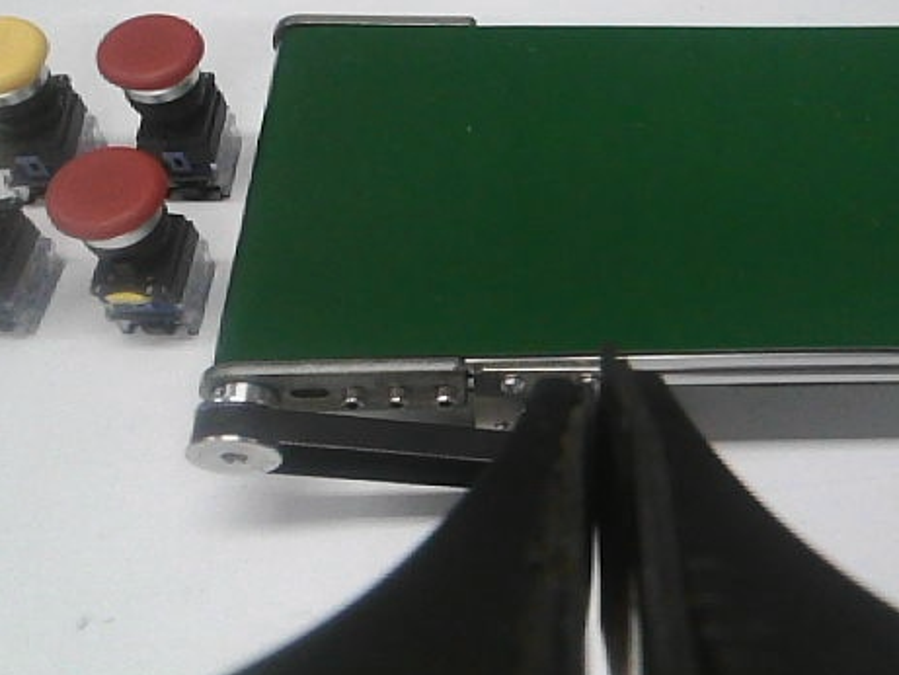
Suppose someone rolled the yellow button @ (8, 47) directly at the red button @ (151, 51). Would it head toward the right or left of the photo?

right

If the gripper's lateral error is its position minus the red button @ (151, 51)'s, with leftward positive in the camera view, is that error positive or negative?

negative

